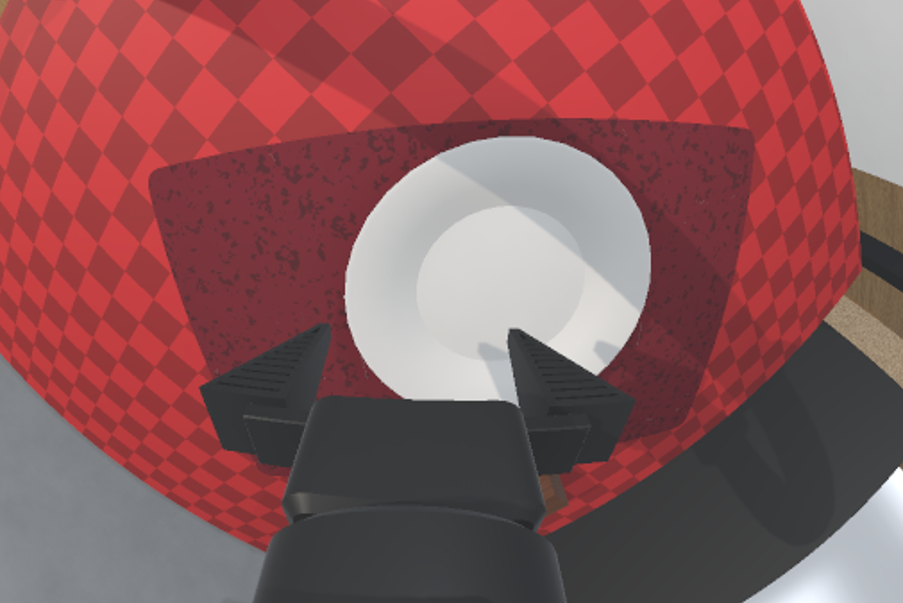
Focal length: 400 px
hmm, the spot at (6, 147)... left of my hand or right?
left
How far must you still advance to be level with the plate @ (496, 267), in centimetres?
Still 7.2 cm.
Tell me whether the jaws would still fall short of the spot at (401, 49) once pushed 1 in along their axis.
Yes.
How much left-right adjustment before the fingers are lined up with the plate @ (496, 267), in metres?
0.044 m right, approximately.
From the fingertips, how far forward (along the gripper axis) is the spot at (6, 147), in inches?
Still 2.3 in.
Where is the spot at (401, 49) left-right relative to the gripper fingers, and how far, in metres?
It comes to 0.011 m left.
